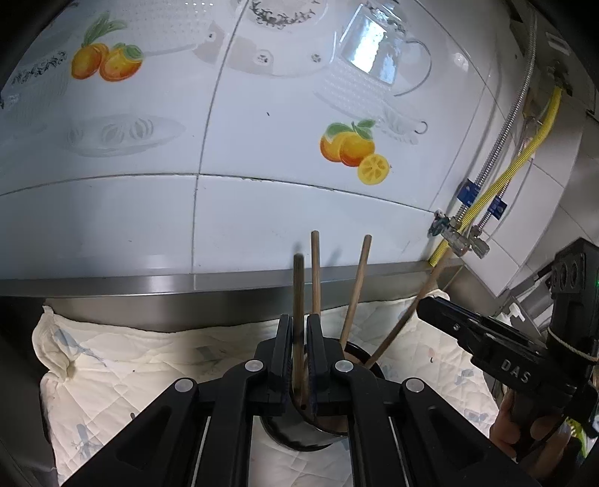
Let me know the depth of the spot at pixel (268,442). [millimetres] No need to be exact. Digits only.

203

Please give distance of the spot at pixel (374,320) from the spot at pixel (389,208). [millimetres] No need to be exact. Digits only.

194

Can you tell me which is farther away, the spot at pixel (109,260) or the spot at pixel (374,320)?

spot at pixel (374,320)

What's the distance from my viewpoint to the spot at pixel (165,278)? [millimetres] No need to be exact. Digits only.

208

